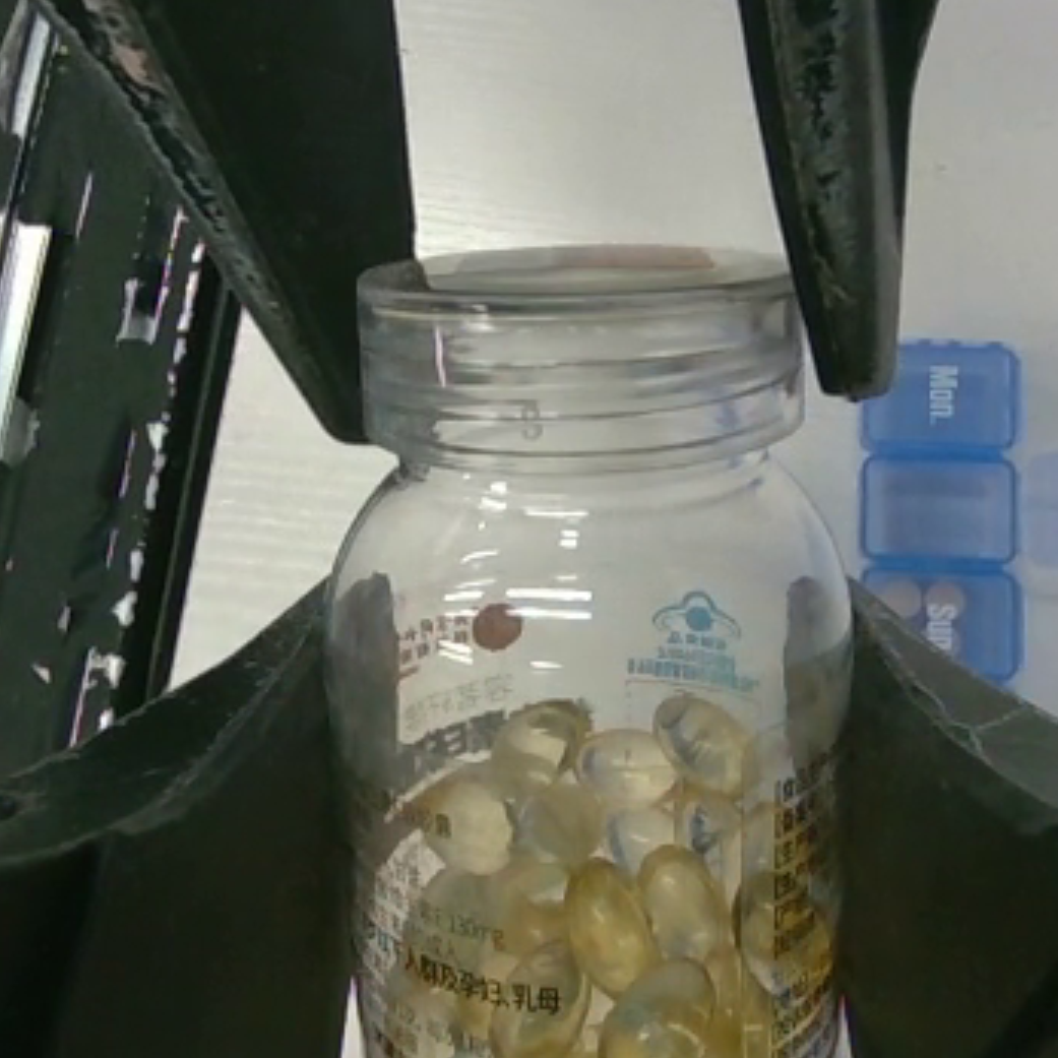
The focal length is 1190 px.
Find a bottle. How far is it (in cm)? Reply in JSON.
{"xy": [589, 602], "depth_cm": 9.7}
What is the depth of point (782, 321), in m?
0.102
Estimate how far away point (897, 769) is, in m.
0.095
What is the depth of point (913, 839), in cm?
9.0
